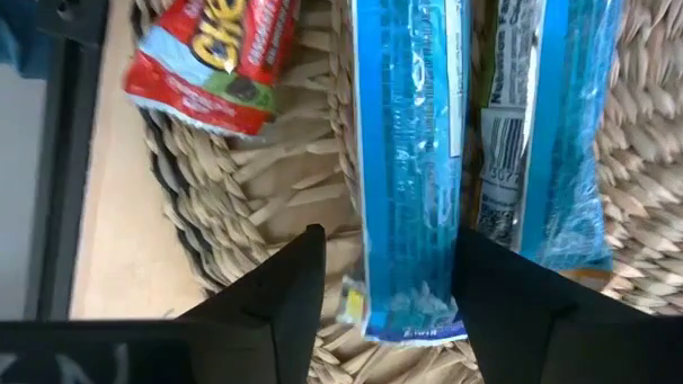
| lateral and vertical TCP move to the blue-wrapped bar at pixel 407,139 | Right: 0.000 m, up: 0.036 m. |
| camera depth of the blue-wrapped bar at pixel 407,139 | 0.080 m. |
